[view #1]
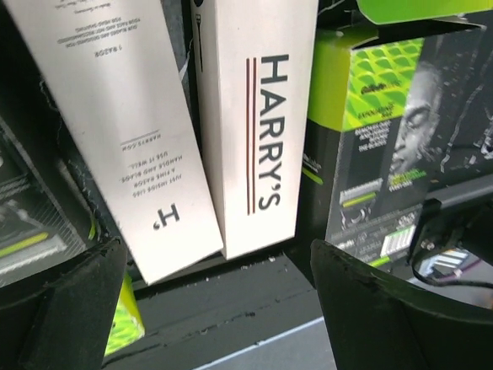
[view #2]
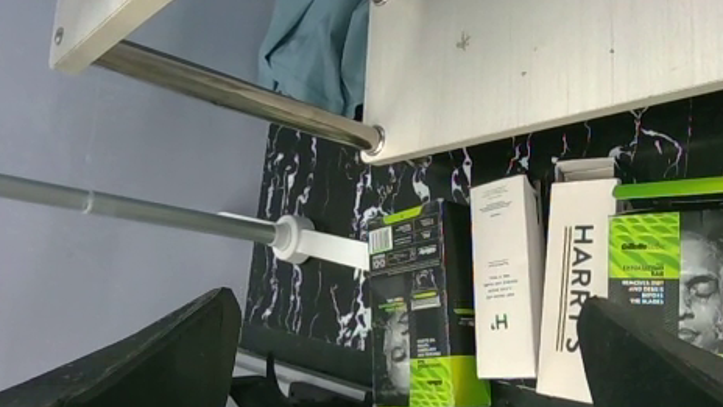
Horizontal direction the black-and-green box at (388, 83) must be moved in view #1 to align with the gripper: left.
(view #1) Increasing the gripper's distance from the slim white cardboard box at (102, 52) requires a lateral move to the right.
